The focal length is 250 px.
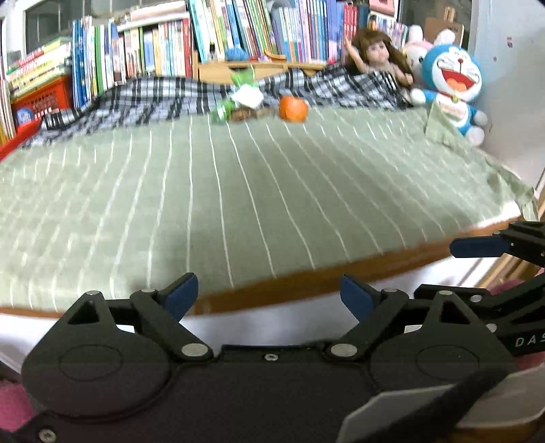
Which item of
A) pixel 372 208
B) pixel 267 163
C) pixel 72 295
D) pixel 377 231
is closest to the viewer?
pixel 72 295

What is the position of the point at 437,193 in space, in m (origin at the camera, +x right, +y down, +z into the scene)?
(0.209, -0.027, 0.268)

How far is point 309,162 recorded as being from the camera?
303mm

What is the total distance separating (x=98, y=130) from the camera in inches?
15.91

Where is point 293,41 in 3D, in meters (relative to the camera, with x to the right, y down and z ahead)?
(0.064, -0.489, 0.598)

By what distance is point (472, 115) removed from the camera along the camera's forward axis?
1.461ft

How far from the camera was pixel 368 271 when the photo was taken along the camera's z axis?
0.200m

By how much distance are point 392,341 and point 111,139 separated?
16.52 inches

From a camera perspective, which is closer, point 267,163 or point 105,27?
point 267,163

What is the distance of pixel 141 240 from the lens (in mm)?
189

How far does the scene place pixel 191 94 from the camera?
58.9 centimetres

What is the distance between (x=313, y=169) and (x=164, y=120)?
11.93 inches

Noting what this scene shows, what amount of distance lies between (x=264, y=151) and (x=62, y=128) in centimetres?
53.9

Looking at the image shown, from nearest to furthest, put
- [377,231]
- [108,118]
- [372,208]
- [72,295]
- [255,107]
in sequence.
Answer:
1. [72,295]
2. [377,231]
3. [372,208]
4. [255,107]
5. [108,118]

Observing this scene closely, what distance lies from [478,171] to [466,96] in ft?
0.813

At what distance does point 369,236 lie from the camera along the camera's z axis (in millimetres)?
201

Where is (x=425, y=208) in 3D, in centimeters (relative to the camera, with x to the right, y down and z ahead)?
(17.0, -0.8, 24.1)

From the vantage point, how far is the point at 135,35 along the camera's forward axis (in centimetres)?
48.2

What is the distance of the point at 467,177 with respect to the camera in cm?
31.2

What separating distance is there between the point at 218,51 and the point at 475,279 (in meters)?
0.911

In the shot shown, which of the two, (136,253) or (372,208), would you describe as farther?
(372,208)

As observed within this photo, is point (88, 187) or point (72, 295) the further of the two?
point (88, 187)

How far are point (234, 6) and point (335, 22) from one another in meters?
0.304
